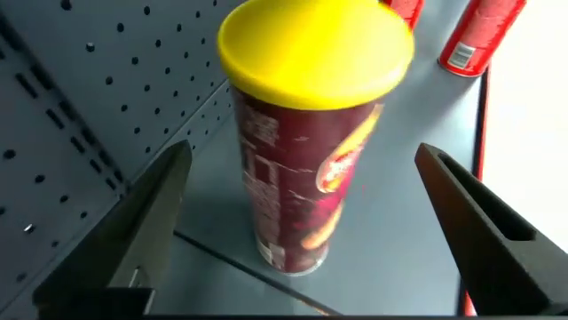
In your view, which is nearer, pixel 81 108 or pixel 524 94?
pixel 81 108

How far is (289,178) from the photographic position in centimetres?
13.5

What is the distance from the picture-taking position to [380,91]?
9.7cm

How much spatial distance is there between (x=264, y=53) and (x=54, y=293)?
0.09 metres

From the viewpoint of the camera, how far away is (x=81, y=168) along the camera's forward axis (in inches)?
8.26

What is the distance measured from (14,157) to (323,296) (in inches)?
9.20

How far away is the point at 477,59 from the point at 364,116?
0.41 metres

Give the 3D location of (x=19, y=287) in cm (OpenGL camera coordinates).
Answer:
(-18.0, -8.1, -19.9)

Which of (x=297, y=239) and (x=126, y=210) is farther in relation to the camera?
(x=297, y=239)

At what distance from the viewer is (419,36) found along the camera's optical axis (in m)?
0.49

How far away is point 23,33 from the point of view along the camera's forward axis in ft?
0.49

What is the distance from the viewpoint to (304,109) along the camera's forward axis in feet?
0.32

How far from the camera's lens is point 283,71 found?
95 mm

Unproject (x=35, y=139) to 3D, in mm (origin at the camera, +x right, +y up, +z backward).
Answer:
(-150, 17, -176)

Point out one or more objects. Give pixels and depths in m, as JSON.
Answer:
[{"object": "can", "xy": [306, 160], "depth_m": 0.123}]

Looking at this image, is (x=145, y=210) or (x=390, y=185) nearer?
(x=145, y=210)

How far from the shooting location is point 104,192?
0.770 ft

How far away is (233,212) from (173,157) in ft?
0.62
